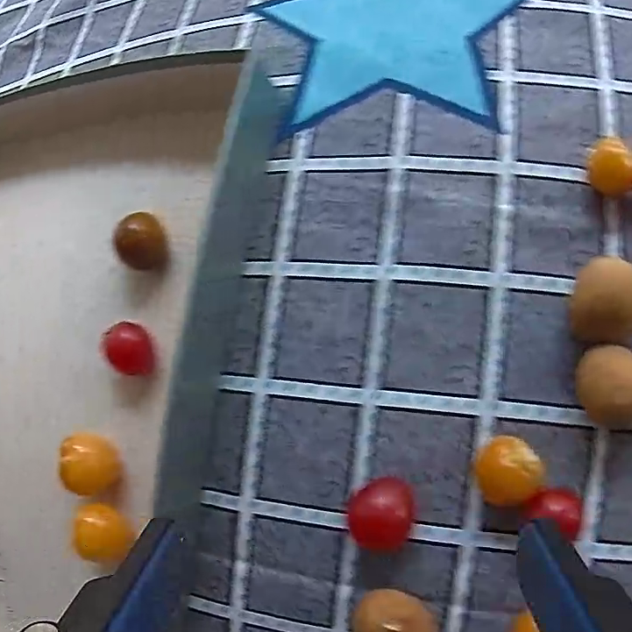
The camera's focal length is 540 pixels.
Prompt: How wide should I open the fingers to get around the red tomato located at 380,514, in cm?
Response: 2.1

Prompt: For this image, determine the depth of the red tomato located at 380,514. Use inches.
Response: 6.2

